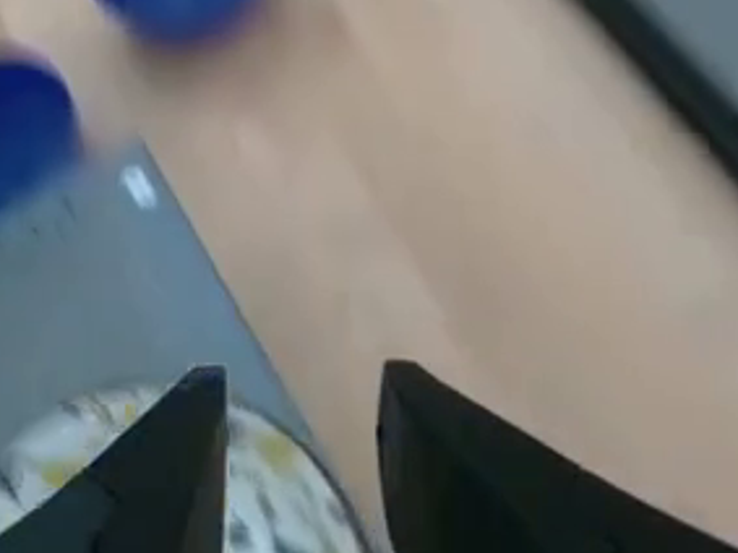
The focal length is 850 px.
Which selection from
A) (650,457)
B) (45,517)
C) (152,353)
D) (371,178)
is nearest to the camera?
(45,517)

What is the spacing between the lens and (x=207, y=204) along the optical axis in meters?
0.47

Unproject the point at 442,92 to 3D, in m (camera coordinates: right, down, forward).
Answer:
(0.038, -0.102, 0.475)

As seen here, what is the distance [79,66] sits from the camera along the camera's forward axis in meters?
0.51

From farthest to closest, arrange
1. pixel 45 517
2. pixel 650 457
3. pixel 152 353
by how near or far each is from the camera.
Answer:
1. pixel 650 457
2. pixel 152 353
3. pixel 45 517

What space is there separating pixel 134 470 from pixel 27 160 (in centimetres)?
46.4

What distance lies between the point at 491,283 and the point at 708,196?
0.11 m

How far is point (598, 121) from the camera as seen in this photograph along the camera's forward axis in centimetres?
46.1

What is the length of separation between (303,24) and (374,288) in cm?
17.2

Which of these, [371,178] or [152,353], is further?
[371,178]

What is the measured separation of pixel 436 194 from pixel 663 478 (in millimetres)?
171

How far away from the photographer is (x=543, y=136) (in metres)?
0.46

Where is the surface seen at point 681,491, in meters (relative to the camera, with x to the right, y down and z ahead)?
(0.134, 0.094, 0.400)

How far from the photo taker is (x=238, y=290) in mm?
448

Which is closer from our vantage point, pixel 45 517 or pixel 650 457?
pixel 45 517

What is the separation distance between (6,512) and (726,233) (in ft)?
1.16

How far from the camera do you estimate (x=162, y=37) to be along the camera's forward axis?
50.2cm

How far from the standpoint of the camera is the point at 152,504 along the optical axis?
6.5 cm

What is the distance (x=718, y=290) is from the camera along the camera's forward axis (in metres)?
0.43

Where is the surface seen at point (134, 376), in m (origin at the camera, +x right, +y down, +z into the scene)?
(-0.085, 0.036, 0.294)

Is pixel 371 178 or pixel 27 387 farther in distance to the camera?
pixel 371 178

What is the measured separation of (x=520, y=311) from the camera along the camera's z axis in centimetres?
43.2

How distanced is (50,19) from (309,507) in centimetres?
42.6
